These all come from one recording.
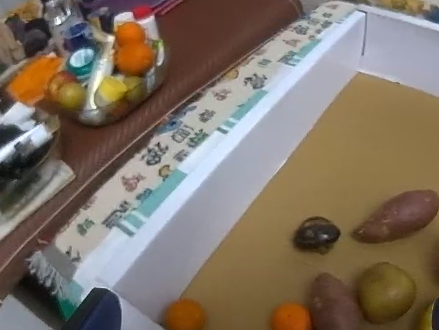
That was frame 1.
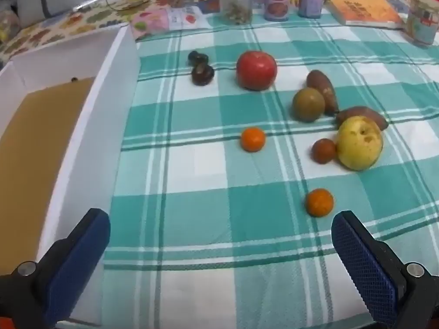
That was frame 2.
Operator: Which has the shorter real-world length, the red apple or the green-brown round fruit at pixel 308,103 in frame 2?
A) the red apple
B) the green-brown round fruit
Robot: B) the green-brown round fruit
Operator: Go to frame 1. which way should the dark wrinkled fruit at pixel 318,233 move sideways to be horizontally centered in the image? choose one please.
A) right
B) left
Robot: B) left
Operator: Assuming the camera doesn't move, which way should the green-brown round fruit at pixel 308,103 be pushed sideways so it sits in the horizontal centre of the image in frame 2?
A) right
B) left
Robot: B) left
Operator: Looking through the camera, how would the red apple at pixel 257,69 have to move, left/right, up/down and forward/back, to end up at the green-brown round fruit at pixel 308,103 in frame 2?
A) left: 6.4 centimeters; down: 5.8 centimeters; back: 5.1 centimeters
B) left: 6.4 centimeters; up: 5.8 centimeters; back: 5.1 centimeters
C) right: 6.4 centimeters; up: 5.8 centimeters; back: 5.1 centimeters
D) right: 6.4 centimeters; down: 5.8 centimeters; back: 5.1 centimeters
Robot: D) right: 6.4 centimeters; down: 5.8 centimeters; back: 5.1 centimeters
